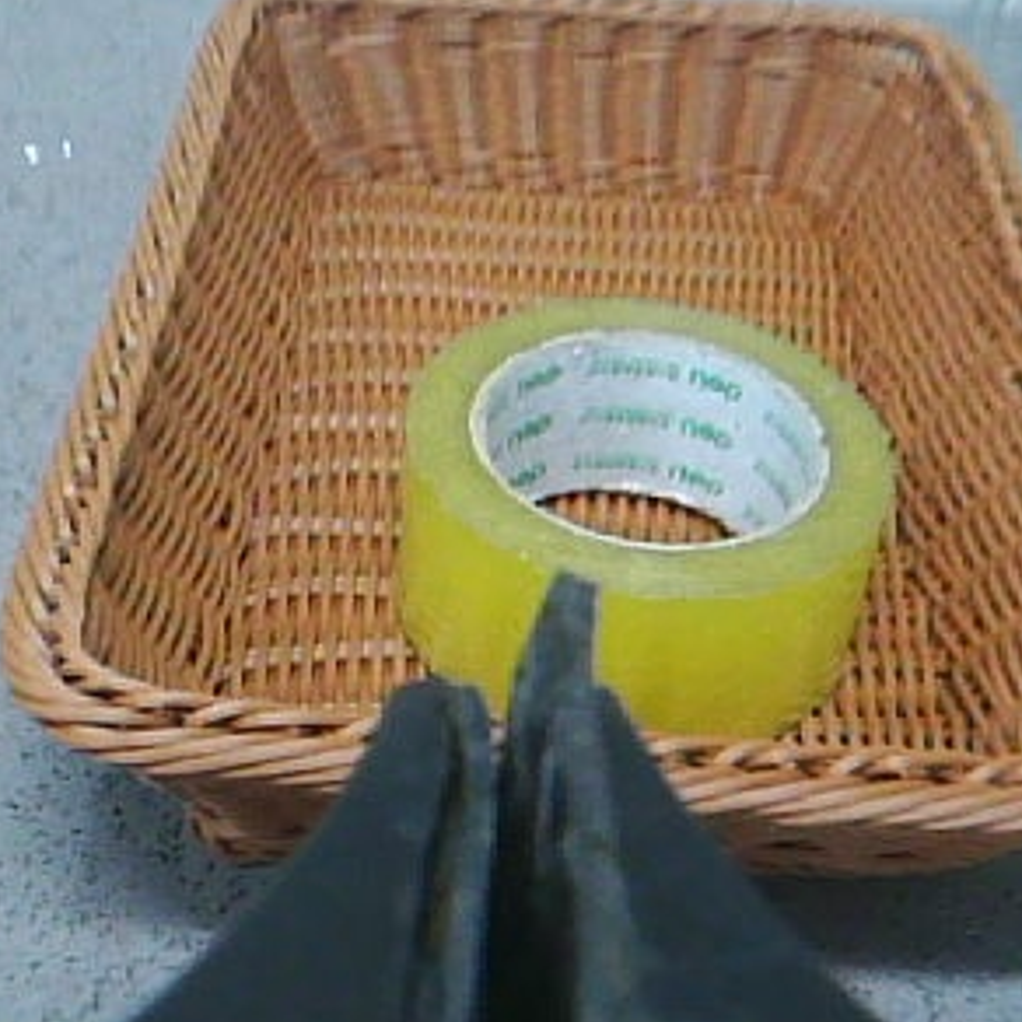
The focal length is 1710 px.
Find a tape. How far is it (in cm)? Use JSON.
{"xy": [624, 397], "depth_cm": 42.4}
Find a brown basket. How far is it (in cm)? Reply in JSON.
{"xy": [404, 159], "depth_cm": 57.8}
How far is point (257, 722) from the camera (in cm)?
30.1
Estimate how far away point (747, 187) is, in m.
0.584
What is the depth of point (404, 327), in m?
0.507
